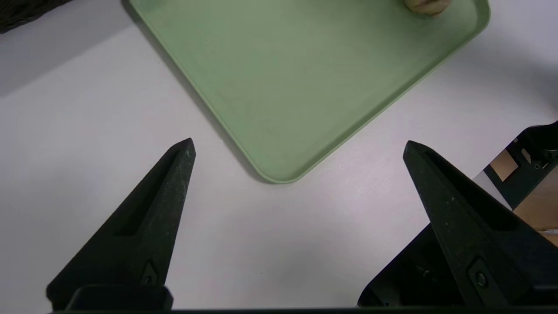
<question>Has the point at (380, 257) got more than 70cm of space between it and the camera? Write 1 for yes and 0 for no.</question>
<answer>0</answer>
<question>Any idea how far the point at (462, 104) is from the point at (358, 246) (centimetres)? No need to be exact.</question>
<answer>23cm</answer>
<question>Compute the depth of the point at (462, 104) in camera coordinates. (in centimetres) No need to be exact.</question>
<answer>36cm</answer>
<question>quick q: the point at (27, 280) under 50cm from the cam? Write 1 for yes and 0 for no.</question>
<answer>1</answer>
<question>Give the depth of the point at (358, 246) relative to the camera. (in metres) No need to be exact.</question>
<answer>0.31m</answer>
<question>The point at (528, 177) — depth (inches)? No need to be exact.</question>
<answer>20in</answer>
